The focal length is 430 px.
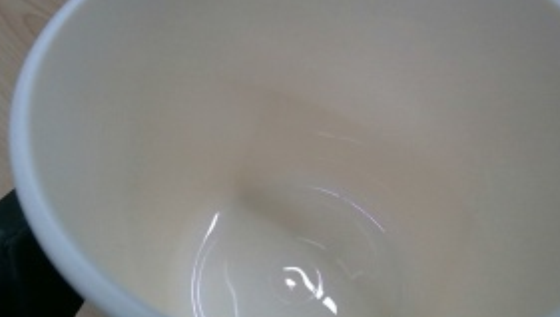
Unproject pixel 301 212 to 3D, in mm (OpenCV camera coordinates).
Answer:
(7, 16, 134)

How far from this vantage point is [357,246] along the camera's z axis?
125mm

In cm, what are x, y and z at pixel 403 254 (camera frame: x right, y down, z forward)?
(3.3, 2.5, 11.8)

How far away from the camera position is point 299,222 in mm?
132

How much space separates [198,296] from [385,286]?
0.050 metres

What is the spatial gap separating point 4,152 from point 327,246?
12.9cm

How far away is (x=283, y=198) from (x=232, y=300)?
0.035 meters

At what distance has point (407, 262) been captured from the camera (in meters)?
0.116

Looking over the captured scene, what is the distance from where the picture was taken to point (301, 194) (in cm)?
13.6

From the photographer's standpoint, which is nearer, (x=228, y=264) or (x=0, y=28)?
(x=228, y=264)

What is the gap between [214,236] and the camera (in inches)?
5.11

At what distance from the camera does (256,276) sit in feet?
0.397

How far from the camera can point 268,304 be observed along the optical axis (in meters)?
0.115

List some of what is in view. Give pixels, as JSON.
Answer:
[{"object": "cup", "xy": [339, 160]}]

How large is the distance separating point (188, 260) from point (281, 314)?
30 mm

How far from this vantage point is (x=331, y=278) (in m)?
0.120
